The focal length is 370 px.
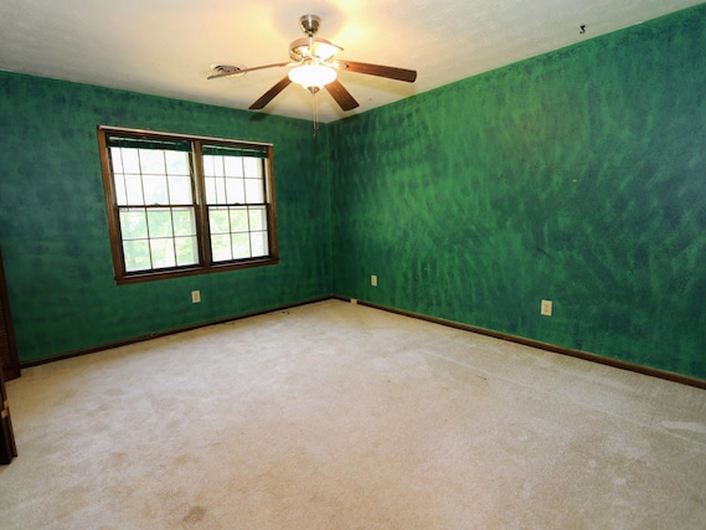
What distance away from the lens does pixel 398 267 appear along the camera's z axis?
14.5 feet

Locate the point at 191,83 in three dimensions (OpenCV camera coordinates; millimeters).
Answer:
(-1466, -1647, 3322)

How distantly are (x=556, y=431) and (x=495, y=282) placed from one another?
5.41ft

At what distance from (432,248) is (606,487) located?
2.65 metres

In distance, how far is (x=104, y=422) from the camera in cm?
224

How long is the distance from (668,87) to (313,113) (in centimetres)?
334

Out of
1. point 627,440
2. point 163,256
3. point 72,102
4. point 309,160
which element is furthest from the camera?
point 309,160

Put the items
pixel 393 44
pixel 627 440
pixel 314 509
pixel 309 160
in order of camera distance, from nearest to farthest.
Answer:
pixel 314 509 < pixel 627 440 < pixel 393 44 < pixel 309 160

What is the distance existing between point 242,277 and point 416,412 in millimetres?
2829

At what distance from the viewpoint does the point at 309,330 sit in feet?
12.7

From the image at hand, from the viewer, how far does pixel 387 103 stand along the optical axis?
4.19m

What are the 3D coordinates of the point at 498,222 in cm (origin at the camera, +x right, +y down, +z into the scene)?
(135, -39, 342)

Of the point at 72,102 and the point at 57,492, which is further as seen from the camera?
the point at 72,102

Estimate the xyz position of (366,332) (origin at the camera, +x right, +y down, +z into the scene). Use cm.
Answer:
(14, 69, 381)

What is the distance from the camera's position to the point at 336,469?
1.79 metres

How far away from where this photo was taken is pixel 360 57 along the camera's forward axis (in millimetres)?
2866

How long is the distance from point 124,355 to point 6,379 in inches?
31.2

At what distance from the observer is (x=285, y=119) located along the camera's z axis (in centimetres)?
458

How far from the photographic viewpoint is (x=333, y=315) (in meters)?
4.42

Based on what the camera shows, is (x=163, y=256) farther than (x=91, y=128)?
Yes

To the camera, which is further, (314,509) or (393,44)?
(393,44)

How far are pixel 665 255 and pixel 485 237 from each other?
4.35ft

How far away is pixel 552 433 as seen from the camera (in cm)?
204
